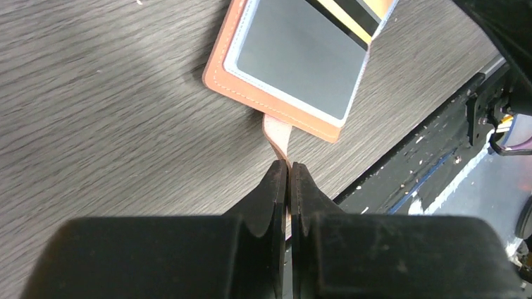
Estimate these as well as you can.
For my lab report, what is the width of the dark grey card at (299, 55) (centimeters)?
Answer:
4.9 cm
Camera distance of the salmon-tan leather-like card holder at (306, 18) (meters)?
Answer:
0.166 m
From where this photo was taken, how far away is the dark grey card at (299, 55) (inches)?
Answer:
6.7 in
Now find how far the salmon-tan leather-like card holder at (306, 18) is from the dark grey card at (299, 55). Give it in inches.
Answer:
0.8 in
